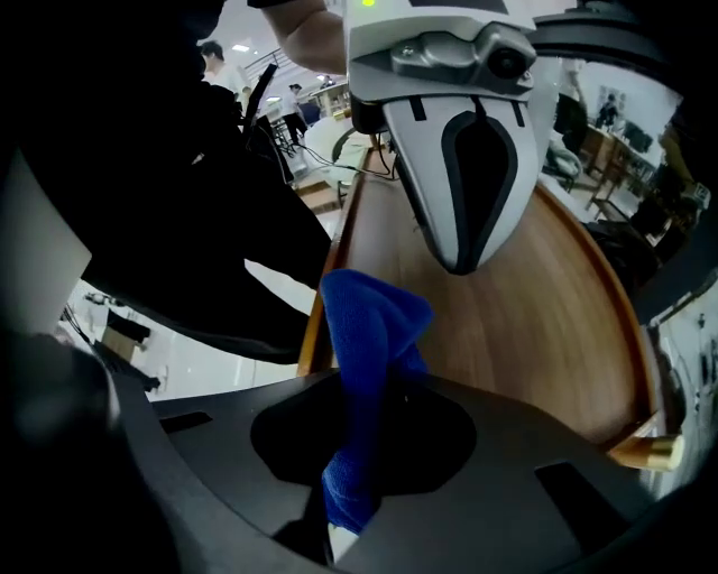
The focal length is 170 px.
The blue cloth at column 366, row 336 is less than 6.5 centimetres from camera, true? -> No.
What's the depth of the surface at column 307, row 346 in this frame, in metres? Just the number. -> 0.13
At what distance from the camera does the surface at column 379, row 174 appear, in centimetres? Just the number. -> 31
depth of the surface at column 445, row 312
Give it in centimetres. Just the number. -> 13
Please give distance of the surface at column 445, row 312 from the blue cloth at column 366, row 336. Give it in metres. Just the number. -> 0.07
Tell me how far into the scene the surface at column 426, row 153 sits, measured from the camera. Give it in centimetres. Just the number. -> 7
